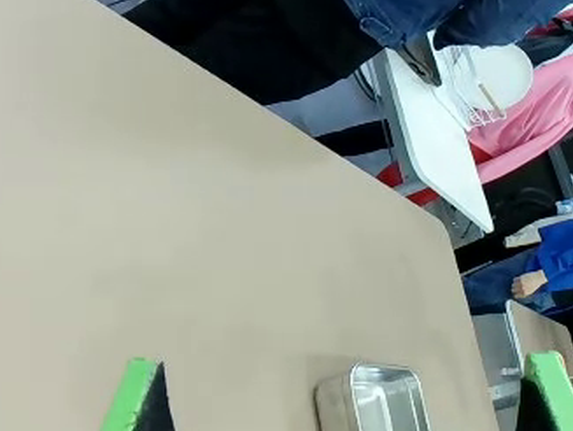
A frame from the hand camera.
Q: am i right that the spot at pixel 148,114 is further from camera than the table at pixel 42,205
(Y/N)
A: Y
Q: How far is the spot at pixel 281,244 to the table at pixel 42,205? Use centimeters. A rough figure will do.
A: 33 centimeters
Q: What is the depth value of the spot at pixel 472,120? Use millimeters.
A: 1879 millimeters
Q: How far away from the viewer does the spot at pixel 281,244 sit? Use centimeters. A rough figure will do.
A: 73 centimeters
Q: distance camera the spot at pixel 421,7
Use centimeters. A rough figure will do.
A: 106 centimeters
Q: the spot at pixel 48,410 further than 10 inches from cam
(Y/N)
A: Y
